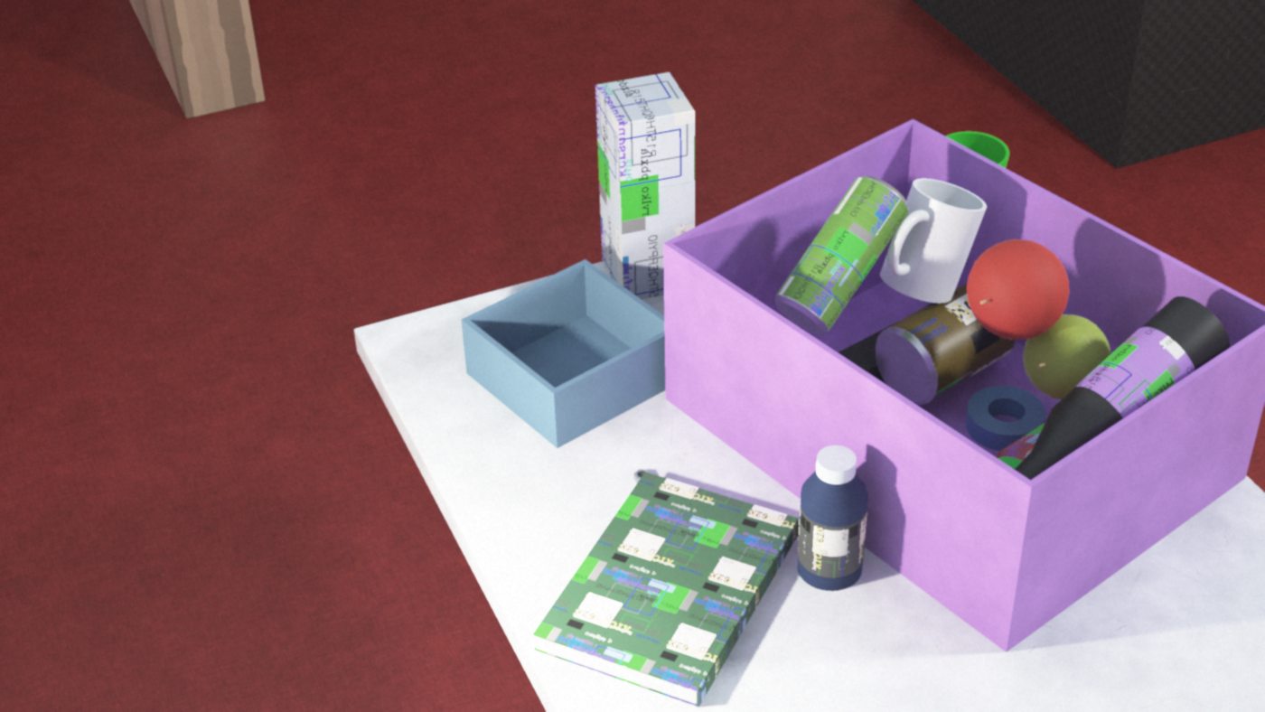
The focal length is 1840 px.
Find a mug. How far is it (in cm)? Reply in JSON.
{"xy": [932, 240], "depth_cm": 157.4}
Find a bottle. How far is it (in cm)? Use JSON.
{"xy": [1129, 379], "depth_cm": 140.9}
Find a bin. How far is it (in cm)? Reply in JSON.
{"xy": [566, 347], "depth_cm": 170.4}
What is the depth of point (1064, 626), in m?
1.421
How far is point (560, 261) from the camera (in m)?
3.026
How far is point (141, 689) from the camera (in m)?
2.317
